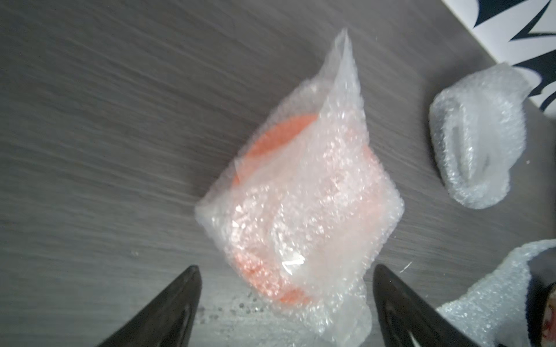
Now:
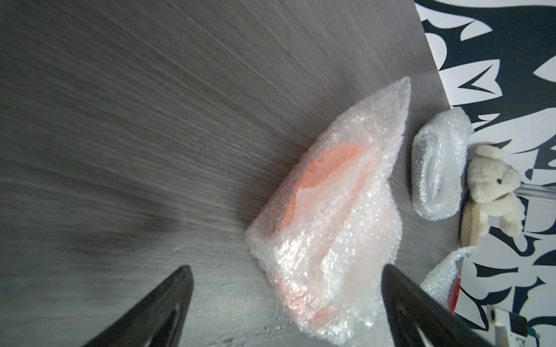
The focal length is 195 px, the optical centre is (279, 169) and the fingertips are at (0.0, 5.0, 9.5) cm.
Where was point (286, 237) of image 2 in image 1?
[227, 206]
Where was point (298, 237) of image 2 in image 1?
[241, 206]
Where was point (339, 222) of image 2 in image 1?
[292, 193]
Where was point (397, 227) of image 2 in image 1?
[392, 207]
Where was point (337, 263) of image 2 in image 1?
[293, 237]
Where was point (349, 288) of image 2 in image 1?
[320, 269]
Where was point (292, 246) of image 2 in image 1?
[234, 215]
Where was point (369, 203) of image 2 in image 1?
[339, 177]
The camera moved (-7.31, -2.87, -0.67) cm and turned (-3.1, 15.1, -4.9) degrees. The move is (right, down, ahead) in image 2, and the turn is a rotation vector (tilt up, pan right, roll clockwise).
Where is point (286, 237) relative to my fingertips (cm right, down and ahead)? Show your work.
Same point in image 1: (227, 206)
Lens distortion: small
With the camera's turn undone = (227, 206) rotated by (3.1, -15.1, 4.9) degrees = (164, 191)
Shift in x = 164 - 286 = -122 px
Pixels from centre = 164 - 279 = -115 px
Depth = (focal length * move right - pixels from centre * move ahead) / shift = (195 * (-7.31) - (-115) * (-0.67)) / (-122) = (-1425.45 - 77.05) / (-122) = -1502.5 / (-122) = 12.3 cm
Right of the camera: about 0.4 cm
Down from the camera: about 4.1 cm
Offset = (right, down, depth) - fingertips = (0.4, 4.1, 12.3) - (0.0, 5.0, 9.5) = (0.4, -0.9, 2.8) cm
If I closed now, would that point be between the fingertips? no
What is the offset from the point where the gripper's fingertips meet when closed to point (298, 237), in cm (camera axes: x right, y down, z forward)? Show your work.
Same point in image 1: (241, 206)
Lens distortion: small
With the camera's turn undone = (241, 206) rotated by (3.1, -15.1, 4.9) degrees = (181, 192)
Shift in x = 181 - 298 = -117 px
Pixels from centre = 181 - 279 = -98 px
Depth = (focal length * move right - pixels from centre * move ahead) / shift = (195 * (-7.31) - (-98) * (-0.67)) / (-117) = (-1425.45 - 65.66) / (-117) = -1491.11 / (-117) = 12.7 cm
Right of the camera: about 1.2 cm
Down from the camera: about 4.2 cm
Offset = (right, down, depth) - fingertips = (1.2, 4.2, 12.7) - (0.0, 5.0, 9.5) = (1.2, -0.8, 3.2) cm
If I closed now, would that point be between the fingertips? no
